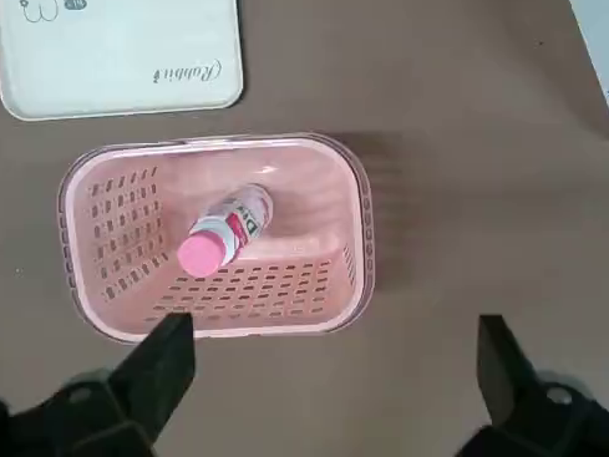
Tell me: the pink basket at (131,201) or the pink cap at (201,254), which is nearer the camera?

pink cap

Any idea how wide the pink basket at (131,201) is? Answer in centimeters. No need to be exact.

20

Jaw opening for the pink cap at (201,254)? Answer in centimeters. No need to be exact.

4

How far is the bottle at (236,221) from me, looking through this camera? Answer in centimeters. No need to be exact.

48

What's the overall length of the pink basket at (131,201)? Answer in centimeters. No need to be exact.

30

